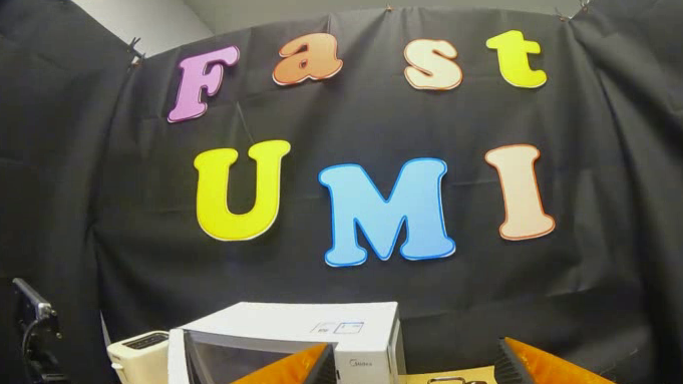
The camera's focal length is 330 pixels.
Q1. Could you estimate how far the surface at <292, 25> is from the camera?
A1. 106.4 cm

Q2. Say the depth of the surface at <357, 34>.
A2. 99.9 cm

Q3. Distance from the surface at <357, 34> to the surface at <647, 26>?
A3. 95.2 cm

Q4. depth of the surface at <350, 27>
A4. 101.5 cm

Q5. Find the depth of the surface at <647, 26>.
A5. 48.3 cm

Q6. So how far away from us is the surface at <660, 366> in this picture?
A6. 39.9 cm

